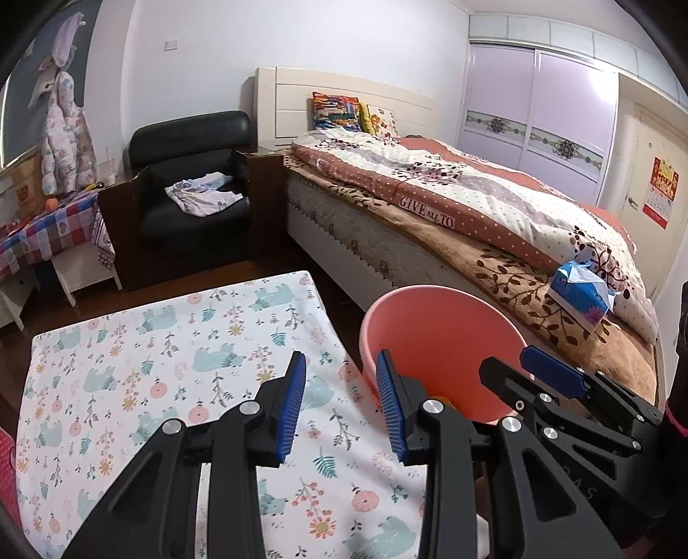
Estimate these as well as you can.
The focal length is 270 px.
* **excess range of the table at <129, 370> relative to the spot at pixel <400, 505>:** 7.0 cm
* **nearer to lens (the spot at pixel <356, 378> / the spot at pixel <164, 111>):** the spot at pixel <356, 378>
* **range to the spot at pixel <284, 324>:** 33.4 cm
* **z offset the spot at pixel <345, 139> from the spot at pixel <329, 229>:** 28.1 cm
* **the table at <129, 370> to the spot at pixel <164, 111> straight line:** 174.9 cm
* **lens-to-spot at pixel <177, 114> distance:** 116.5 cm
